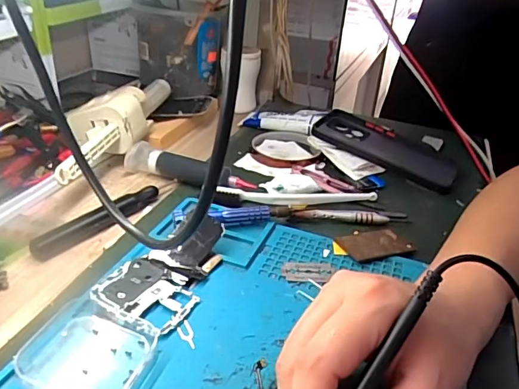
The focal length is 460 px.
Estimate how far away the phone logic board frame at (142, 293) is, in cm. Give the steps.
Opposite edges: (106, 276), (188, 316)
Real span ≈ 6.3 cm
Span in pixels = √((188 − 106)² + (316 − 276)²) = 91 px
Distance = focal length × real span ÷ span in pixels = 460 × 6.3 ÷ 91 = 31.8 cm
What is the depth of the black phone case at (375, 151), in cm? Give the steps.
Opposite edges: (319, 119), (455, 179)
Real span ≈ 17.4 cm
Span in pixels = √((455 − 319)² + (179 − 119)²) = 149 px
Distance = focal length × real span ÷ span in pixels = 460 × 17.4 ÷ 149 = 53.7 cm
